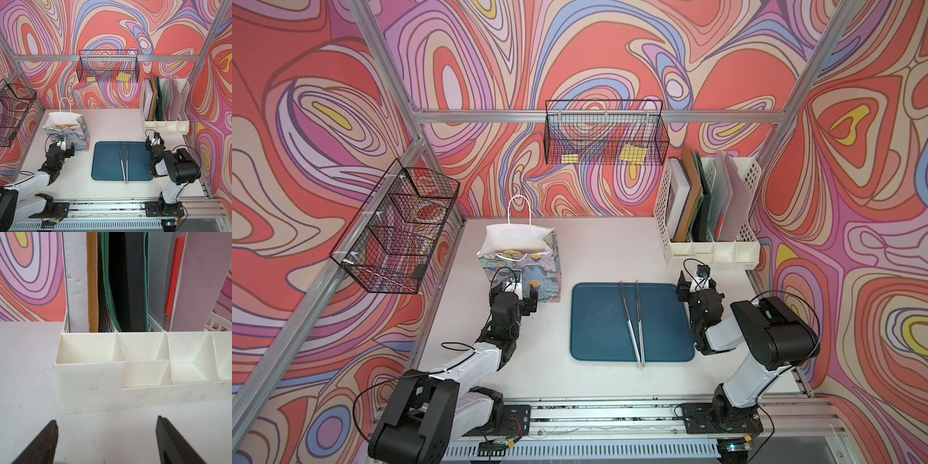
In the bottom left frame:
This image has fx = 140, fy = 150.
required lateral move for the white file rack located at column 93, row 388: left
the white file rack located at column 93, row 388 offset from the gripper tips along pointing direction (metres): 0.08
